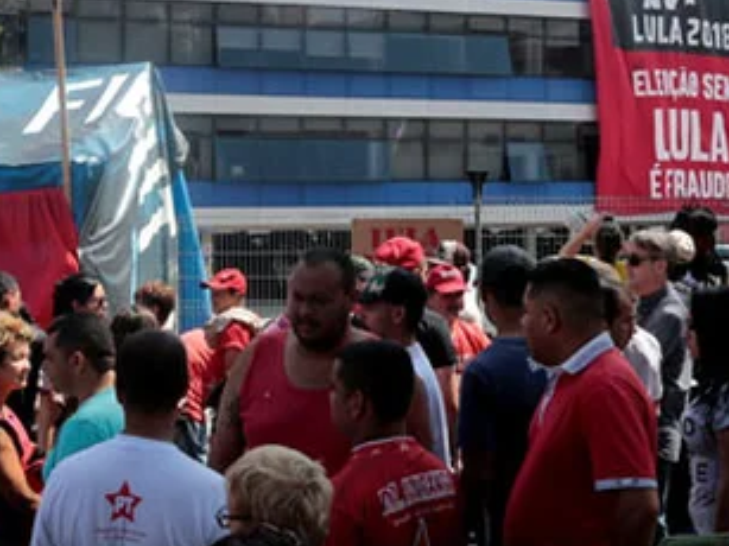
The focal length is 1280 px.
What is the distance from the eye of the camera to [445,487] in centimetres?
358

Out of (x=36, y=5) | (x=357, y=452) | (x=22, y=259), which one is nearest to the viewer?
(x=357, y=452)

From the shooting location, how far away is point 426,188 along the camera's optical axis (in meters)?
38.3

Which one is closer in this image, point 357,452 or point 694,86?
point 357,452

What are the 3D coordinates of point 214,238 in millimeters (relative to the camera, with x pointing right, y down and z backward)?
(-2455, -570, -20979)

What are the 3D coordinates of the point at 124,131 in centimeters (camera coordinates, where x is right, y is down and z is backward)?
(-210, -124, -1110)

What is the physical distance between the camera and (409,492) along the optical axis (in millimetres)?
3474

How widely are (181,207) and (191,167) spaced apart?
2390 cm

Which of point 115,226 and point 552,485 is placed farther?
point 115,226

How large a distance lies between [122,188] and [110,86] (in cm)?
131

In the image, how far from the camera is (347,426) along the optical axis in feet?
11.8

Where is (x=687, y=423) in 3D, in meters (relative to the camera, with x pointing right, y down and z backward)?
(1.33, 0.61, -5.46)

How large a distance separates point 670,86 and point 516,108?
4.67 metres

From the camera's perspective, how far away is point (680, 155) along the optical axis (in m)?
37.5

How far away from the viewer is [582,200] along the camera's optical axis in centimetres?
3898

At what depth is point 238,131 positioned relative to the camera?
36.4 meters

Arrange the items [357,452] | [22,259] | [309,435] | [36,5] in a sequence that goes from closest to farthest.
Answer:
[357,452]
[309,435]
[22,259]
[36,5]

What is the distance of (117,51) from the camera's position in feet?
115

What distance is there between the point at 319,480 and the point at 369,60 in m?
35.5

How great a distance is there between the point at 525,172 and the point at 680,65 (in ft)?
18.3

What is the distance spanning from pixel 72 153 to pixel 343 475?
7654mm

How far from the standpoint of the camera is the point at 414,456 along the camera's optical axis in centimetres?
353
